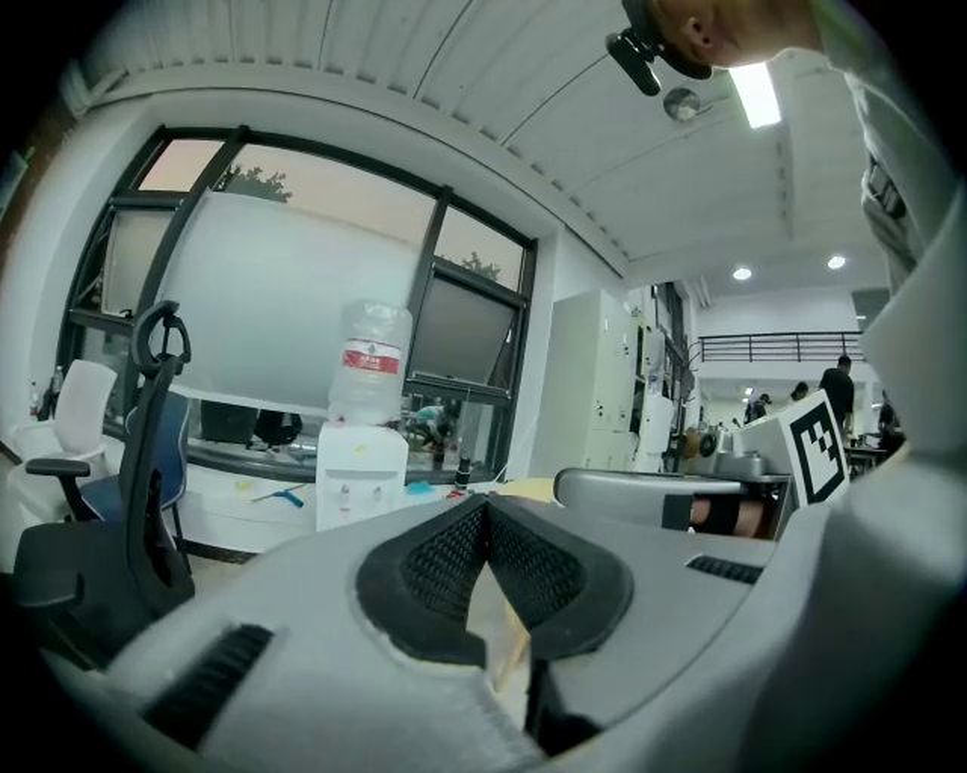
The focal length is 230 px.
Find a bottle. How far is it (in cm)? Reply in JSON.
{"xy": [367, 382], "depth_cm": 71.4}
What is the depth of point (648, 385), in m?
1.552
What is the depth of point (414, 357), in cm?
143.7
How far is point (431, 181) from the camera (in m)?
1.371
